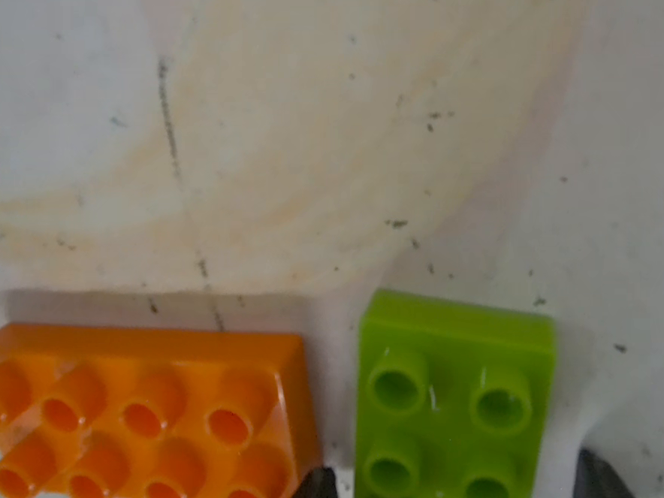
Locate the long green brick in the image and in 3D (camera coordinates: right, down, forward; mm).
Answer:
(454, 383), at (20, 20, 79)

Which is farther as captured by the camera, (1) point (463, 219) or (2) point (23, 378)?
(2) point (23, 378)

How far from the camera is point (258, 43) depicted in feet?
0.265

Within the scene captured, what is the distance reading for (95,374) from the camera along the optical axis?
10.5cm

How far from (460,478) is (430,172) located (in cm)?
4.8

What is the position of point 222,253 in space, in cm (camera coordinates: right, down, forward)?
(-1.8, 0.0, 9.8)

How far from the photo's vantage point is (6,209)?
0.111 metres

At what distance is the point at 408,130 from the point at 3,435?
0.099m

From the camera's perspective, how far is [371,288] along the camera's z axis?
90 millimetres

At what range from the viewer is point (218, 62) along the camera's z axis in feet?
0.277

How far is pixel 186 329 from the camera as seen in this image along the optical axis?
10.7 centimetres

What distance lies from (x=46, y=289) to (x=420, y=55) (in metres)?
0.086

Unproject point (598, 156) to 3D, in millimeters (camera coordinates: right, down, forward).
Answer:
(40, -13, 68)

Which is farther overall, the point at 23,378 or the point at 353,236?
the point at 23,378

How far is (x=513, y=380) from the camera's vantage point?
2.90 inches

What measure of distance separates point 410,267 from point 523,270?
1.9cm

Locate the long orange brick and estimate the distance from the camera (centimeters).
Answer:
[143,421], 10.1 centimeters

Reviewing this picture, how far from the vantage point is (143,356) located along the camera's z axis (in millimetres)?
101

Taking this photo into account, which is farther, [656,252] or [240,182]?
[240,182]
